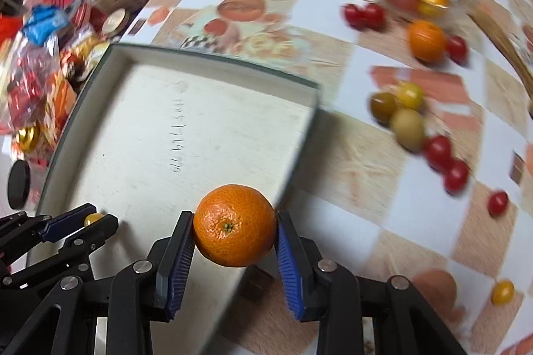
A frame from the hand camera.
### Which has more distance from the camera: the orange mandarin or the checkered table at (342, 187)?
The checkered table.

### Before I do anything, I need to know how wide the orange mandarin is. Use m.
About 0.037 m.

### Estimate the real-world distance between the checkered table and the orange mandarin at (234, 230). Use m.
About 0.095 m.

